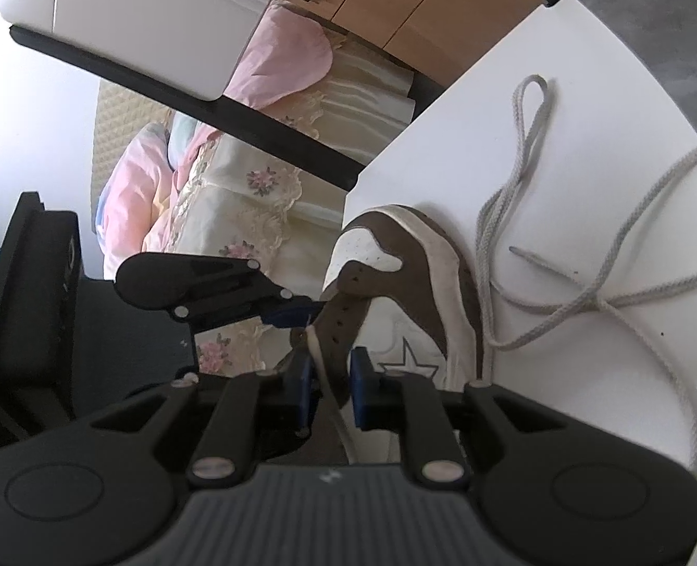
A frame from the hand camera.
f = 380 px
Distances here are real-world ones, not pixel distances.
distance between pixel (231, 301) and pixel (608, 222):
20.1cm
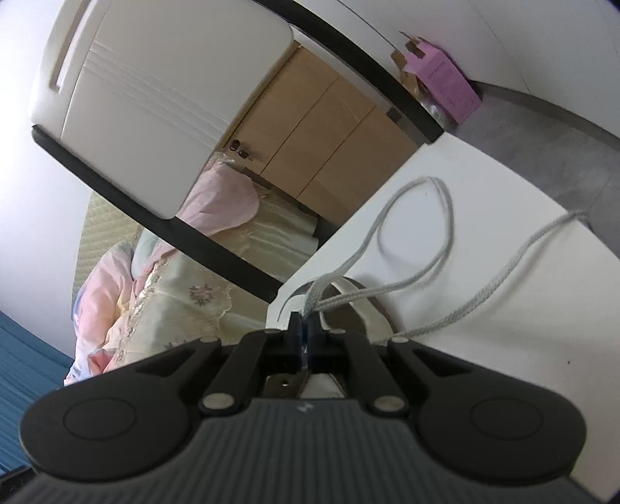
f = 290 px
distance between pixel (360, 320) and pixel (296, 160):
75.3cm
